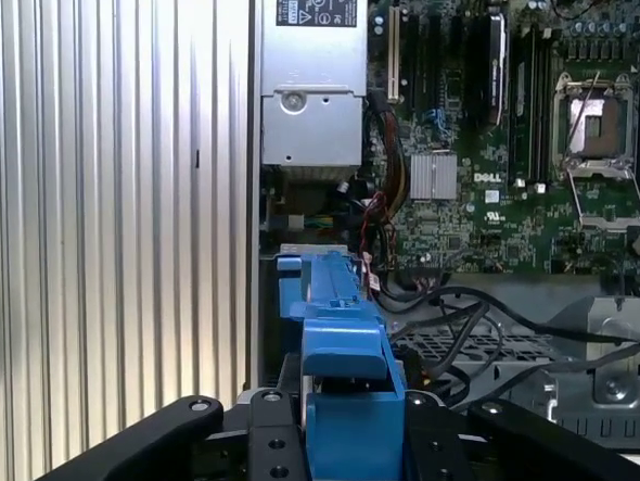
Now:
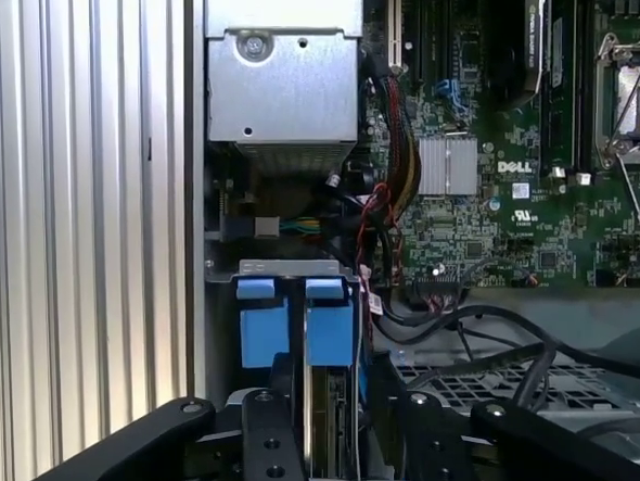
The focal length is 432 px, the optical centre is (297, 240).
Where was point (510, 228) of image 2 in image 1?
[483, 226]
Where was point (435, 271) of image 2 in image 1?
[422, 259]
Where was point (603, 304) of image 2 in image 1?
[558, 288]
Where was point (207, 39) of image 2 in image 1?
[262, 96]
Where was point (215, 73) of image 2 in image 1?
[267, 119]
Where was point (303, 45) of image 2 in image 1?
[325, 100]
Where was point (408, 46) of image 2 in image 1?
[404, 82]
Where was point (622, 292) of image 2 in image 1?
[571, 278]
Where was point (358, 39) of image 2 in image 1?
[363, 97]
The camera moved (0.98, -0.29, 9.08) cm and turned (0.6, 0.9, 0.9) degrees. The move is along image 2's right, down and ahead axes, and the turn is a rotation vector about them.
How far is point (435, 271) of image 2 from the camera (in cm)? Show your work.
Match in image 1: (422, 259)
Lens distortion: small
With the camera's turn undone = (422, 259) rotated by (-0.6, -0.9, -0.9) degrees = (415, 262)
Parallax in x = 415 - 435 = -20 px
Pixels from centre = 415 - 297 = 118 px
Depth = (focal length * move right - pixels from centre * move ahead) / parallax = (432 * 0.98 - 118 * 9.08) / (-20) = (423.36 - 1071.44) / (-20) = -648.08 / (-20) = 32.4 cm
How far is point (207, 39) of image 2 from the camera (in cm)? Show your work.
Match in image 1: (262, 96)
Lens distortion: small
With the camera's turn undone = (262, 96) rotated by (-0.6, -0.9, -0.9) degrees = (253, 101)
Parallax in y = 101 - 39 = 62 px
Pixels from centre = 101 - 240 = -139 px
Depth = (focal length * move down - pixels from centre * move ahead) / parallax = (432 * (-0.29) - (-139) * 9.08) / 62 = (-125.28 - (-1262.12)) / 62 = 1136.84 / 62 = 18.3 cm
